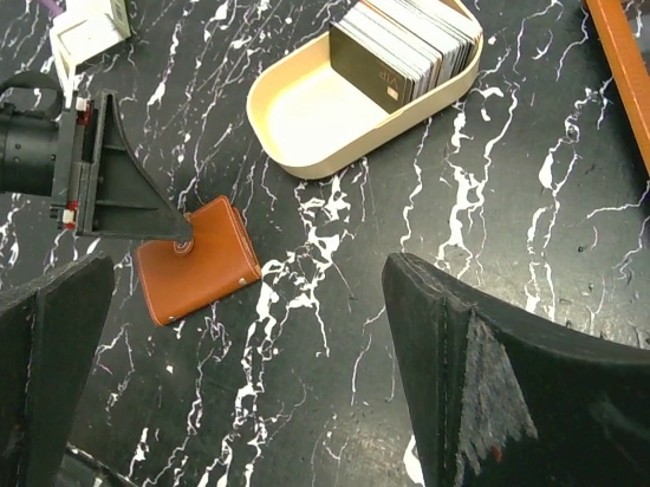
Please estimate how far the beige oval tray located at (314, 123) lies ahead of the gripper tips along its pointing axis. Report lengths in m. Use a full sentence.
Moving straight along its axis, the tool tip reaches the level of the beige oval tray located at (314, 123) after 0.238 m.

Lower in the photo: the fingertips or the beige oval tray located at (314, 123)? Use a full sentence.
In the photo, the fingertips appear lower than the beige oval tray located at (314, 123).

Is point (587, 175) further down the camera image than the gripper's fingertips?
No.

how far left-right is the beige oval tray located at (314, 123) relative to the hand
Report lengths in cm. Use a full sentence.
Lining my fingers up with the beige oval tray located at (314, 123) takes a sideways move of 5.0 cm to the right.

